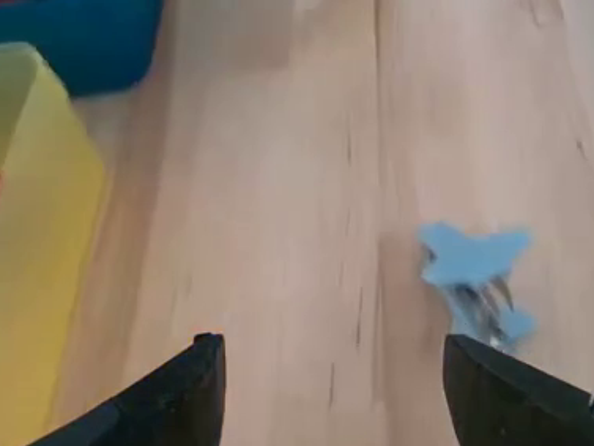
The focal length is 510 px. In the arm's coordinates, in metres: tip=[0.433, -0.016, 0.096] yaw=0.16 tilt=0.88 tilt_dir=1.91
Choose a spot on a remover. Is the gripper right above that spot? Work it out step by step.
Remover: at (479, 281)
Going straight down, the gripper lands at: (373, 444)
Error right in the picture ≈ 0.040 m
Error up in the picture ≈ 0.038 m
Picture right, in the arm's axes = (cos(yaw), sin(yaw)) = (cos(0.16), sin(0.16)) = (0.987, 0.159)
Picture up, in the arm's axes = (-sin(yaw), cos(yaw)) = (-0.159, 0.987)
Move = error right · picture right + error up · picture up = 0.040 · (0.987, 0.159) + 0.038 · (-0.159, 0.987) = (0.033, 0.044) m
Target = tip + move = (0.433, -0.016) + (0.033, 0.044) = (0.466, 0.028) m
Length of the move = √(0.033² + 0.044²) = 0.055 m
Lined up (within 0.02 m)? 0.055 ≥ 0.02, so no
